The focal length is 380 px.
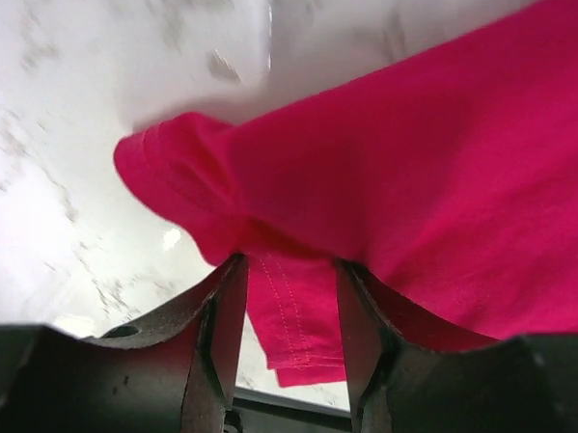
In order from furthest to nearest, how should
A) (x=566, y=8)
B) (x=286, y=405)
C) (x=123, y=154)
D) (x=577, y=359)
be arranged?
(x=286, y=405), (x=123, y=154), (x=566, y=8), (x=577, y=359)

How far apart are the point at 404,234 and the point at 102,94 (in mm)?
110

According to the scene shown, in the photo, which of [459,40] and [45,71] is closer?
[459,40]

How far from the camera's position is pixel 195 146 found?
0.402ft

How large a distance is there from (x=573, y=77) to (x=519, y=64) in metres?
0.01

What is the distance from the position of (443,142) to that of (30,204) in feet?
0.57

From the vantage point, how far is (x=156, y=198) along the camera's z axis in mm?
140

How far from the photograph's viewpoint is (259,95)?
113 millimetres

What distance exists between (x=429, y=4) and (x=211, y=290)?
0.09 m

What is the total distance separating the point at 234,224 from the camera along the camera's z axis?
0.14m

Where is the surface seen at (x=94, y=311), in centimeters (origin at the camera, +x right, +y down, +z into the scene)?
(-11.6, 5.7, 22.5)

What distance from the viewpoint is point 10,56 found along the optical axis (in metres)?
0.12

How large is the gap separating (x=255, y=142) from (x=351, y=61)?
37mm

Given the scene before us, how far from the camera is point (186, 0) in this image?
9.9cm

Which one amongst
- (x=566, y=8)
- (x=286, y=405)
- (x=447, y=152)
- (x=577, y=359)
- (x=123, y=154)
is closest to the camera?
(x=577, y=359)

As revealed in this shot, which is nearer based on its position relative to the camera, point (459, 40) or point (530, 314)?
point (459, 40)

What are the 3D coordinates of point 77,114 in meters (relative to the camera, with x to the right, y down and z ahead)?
(-0.073, -0.036, 0.131)

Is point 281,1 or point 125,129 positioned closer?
point 281,1

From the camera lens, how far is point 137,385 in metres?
0.05

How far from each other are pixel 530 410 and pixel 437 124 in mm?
83

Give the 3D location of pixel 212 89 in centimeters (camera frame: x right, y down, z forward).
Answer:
(-2.3, -3.9, 11.5)

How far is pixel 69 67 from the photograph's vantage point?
119 mm

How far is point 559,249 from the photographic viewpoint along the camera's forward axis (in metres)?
0.12
